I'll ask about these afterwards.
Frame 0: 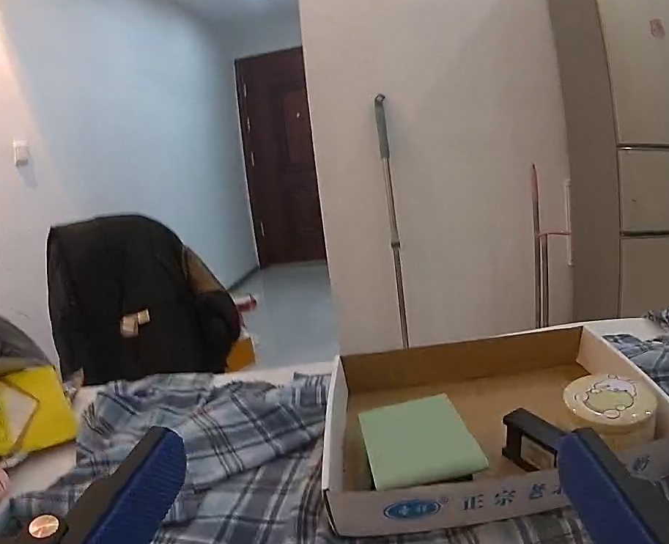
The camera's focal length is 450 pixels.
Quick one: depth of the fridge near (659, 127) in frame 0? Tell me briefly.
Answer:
Maybe 1.0 m.
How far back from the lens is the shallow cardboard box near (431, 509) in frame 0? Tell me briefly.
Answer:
Roughly 0.2 m.
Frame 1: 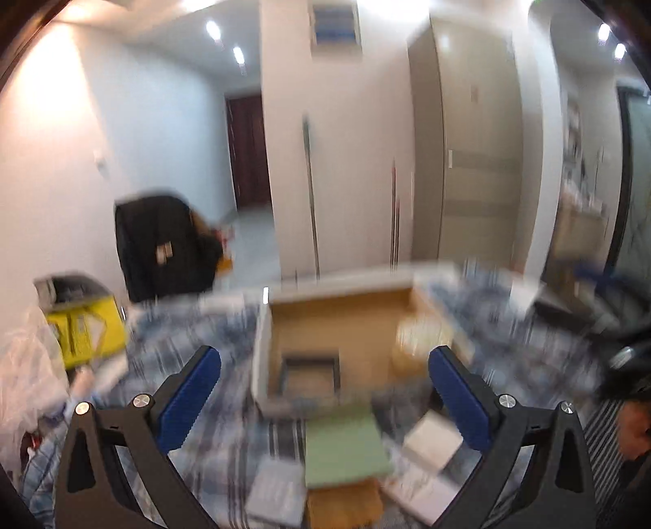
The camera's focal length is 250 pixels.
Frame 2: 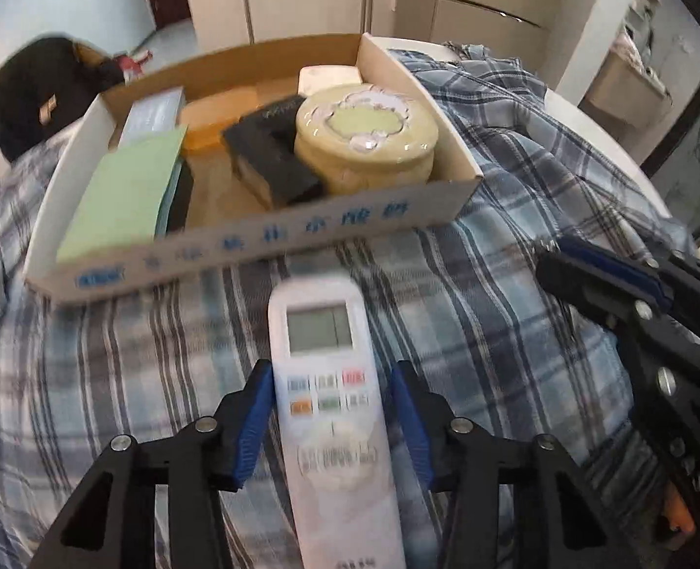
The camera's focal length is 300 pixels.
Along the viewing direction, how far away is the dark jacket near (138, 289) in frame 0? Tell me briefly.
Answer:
1.3 m, roughly.
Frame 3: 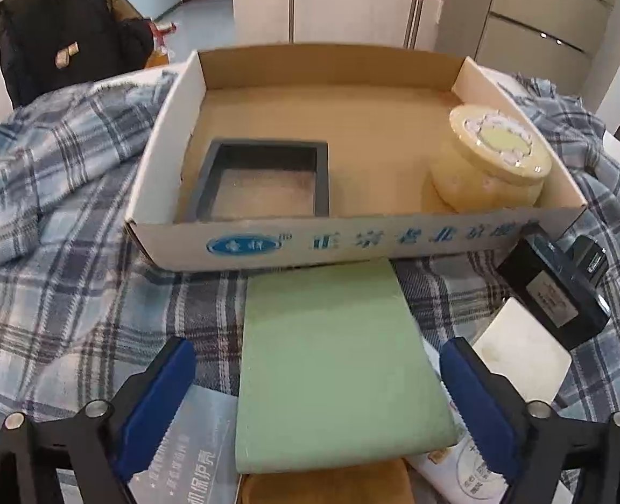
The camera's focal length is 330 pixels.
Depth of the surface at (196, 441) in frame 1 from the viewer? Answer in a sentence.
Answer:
Its depth is about 0.2 m.
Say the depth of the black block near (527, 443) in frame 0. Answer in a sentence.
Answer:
Its depth is about 0.3 m.
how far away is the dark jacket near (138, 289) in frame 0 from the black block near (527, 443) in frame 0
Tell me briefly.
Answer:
Around 1.3 m, point to point.
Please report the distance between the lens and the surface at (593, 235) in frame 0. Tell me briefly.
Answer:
Looks like 1.3 m.
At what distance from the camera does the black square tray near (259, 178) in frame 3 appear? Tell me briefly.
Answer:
Maybe 0.2 m.
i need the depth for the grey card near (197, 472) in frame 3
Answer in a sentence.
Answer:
It's roughly 0.1 m from the lens.
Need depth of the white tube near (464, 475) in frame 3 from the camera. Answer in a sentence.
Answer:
I'd say 0.1 m.
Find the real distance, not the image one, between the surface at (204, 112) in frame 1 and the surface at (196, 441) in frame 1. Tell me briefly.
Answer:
Somewhere around 3.8 m.
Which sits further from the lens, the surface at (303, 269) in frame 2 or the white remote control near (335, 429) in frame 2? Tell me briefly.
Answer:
the surface at (303, 269) in frame 2
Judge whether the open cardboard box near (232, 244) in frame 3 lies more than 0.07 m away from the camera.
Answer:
yes
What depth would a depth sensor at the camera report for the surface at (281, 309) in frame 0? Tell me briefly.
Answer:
3.2 m or so.
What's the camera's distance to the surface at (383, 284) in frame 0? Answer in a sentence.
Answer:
That's 1.7 m.
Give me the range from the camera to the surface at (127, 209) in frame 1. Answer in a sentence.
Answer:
It's 1.0 m away.
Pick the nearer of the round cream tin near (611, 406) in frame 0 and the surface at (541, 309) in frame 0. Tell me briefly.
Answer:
The round cream tin near (611, 406) in frame 0, it seems.
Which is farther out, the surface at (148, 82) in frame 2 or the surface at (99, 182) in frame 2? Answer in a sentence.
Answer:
The surface at (148, 82) in frame 2 is farther.
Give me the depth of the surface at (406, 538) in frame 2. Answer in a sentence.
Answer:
The camera is 0.1 m from the surface at (406, 538) in frame 2.
